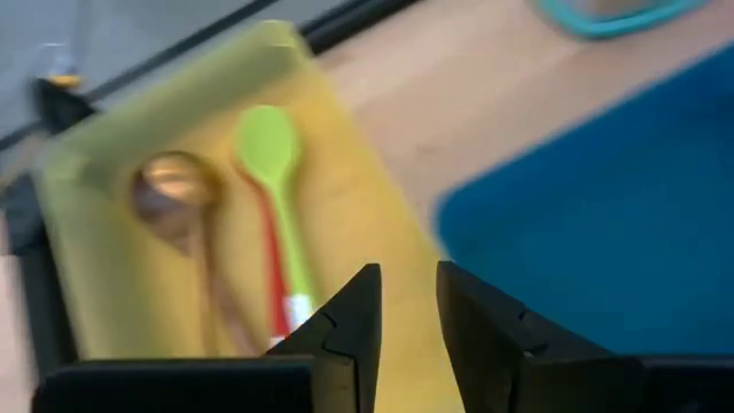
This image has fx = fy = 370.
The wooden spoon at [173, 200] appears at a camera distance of twenty-seven centimetres.
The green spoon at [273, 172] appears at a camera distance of twenty-seven centimetres.
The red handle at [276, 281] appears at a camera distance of twenty-six centimetres.
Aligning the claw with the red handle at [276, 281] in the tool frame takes eight centimetres to the left and eight centimetres down.
